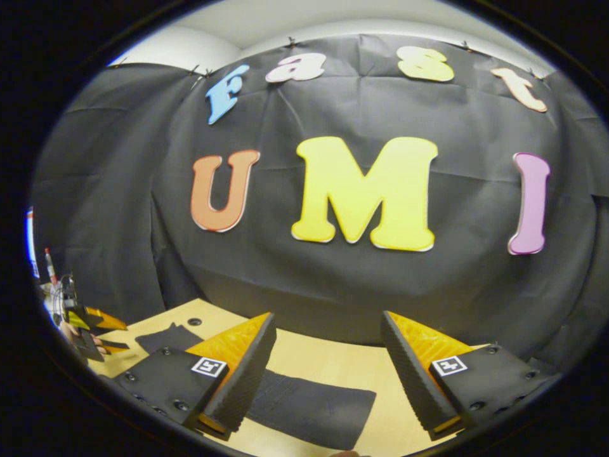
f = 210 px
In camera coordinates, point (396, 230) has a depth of 51.0 centimeters.
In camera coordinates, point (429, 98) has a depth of 43.4 centimeters.
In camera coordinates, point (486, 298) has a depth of 41.3 centimeters.
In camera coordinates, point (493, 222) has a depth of 38.5 centimeters.
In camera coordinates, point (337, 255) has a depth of 58.1 centimeters.
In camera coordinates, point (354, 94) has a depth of 53.5 centimeters.
